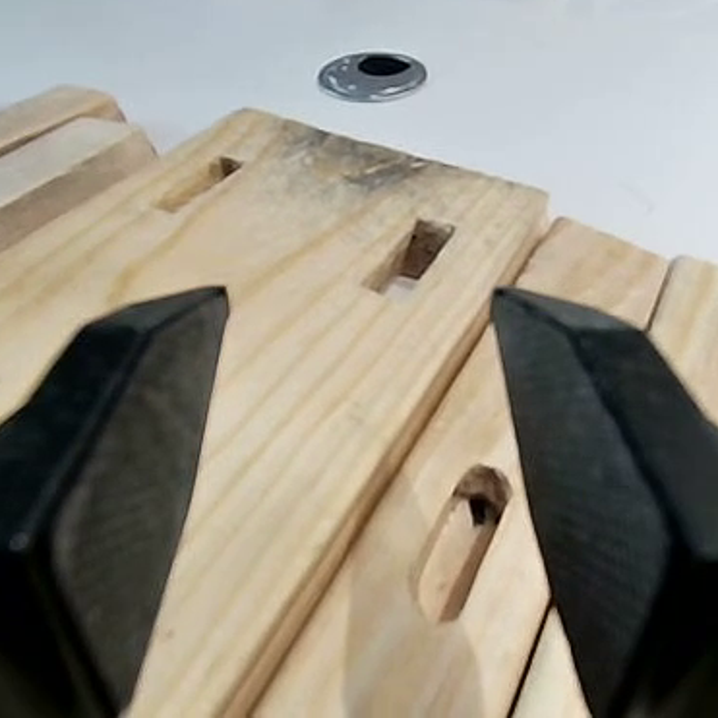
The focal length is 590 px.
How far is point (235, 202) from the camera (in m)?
0.200
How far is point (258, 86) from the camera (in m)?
0.318
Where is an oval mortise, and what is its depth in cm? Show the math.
Location: (457, 544)
Edges: (427, 616), (489, 470)
Span in the image = √((489 − 427)² + (616 − 470)²) = 159 px
True span ≈ 3.2 cm
Depth = focal length × true span / span in the image = 590 × 3.2 / 159 = 11.9 cm
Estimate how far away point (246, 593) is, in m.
0.109
